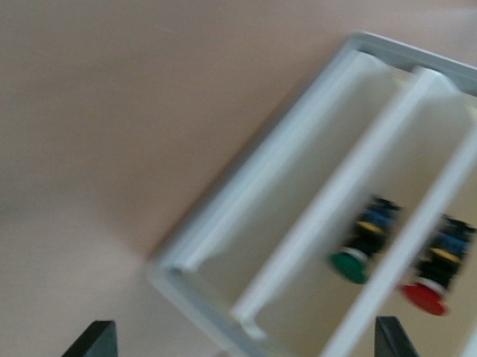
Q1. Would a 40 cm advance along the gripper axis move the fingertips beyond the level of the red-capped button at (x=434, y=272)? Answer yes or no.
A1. Yes

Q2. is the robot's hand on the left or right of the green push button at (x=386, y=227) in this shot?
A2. Left

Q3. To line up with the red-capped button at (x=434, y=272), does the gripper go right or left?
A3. Right

